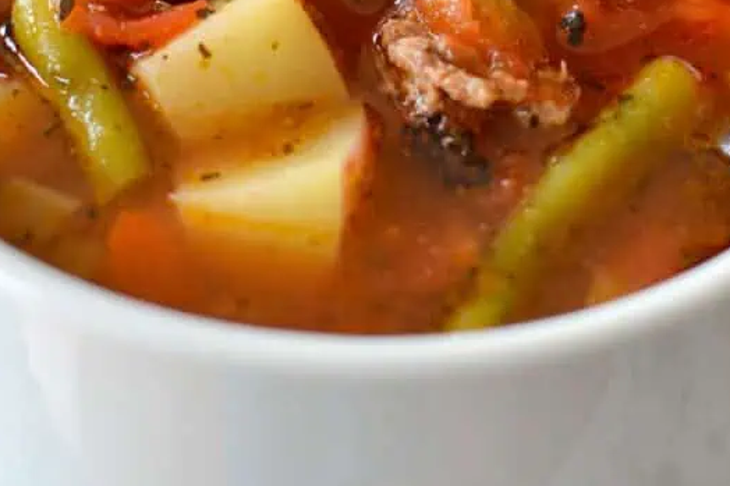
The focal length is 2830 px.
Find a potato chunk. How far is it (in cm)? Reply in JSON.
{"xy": [241, 60], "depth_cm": 30.6}
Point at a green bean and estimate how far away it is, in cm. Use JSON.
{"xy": [583, 190], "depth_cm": 29.5}
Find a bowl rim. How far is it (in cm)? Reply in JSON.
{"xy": [245, 340], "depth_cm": 26.5}
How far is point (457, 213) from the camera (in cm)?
29.7
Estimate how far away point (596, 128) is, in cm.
30.1
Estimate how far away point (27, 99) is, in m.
0.307
